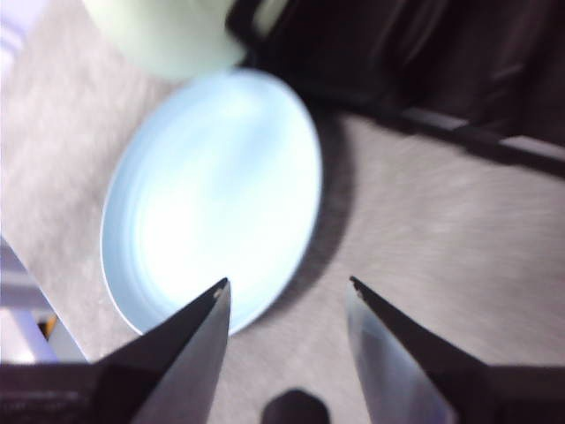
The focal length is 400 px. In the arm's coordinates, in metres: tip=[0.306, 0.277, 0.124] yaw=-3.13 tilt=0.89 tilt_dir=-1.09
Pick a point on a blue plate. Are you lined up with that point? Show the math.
Blue plate: pixel (214, 193)
Where the gripper would land if lowered straight down: (390, 338)
Error right in the image ~ -0.127 m
Error up in the image ~ 0.111 m
Image right, in the arm's axes = (cos(yaw), sin(yaw)) = (cos(-3.13), sin(-3.13)) = (-1.000, -0.012)
Image up, in the arm's axes = (-sin(yaw), cos(yaw)) = (0.012, -1.000)
Move = error right * image right + error up * image up = -0.127 * (-1.000, -0.012) + 0.111 * (0.012, -1.000) = (0.128, -0.109) m
Goal = tip + move = (0.306, 0.277) + (0.128, -0.109) = (0.434, 0.168) m
Length of the move = sqrt(0.128**2 + (-0.109)**2) = 0.168 m
Lined up (within 0.02 m)? 0.168 >= 0.02, so no
